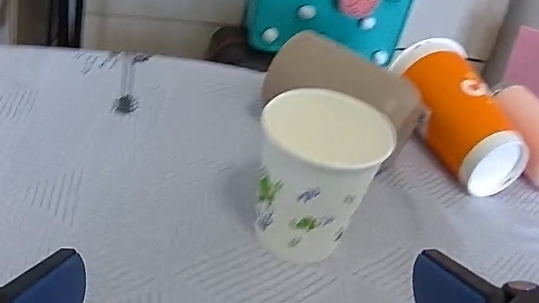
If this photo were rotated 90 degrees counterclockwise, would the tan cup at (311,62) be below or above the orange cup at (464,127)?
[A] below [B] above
A

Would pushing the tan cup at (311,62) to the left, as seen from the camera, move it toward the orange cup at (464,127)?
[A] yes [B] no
B

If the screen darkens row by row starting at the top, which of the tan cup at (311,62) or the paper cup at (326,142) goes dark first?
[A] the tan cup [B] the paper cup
A

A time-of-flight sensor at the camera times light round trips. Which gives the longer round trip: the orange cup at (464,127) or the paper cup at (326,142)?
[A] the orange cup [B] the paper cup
A

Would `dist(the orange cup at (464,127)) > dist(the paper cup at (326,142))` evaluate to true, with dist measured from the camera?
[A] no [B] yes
B

